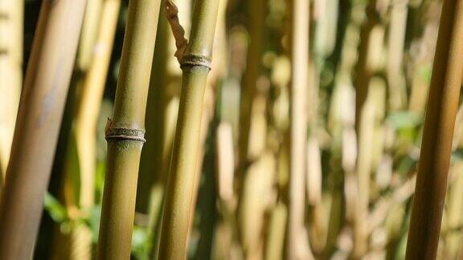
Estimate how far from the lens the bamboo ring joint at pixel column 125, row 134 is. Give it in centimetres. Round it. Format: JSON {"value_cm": 81}
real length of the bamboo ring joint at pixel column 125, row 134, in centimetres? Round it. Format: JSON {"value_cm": 3}
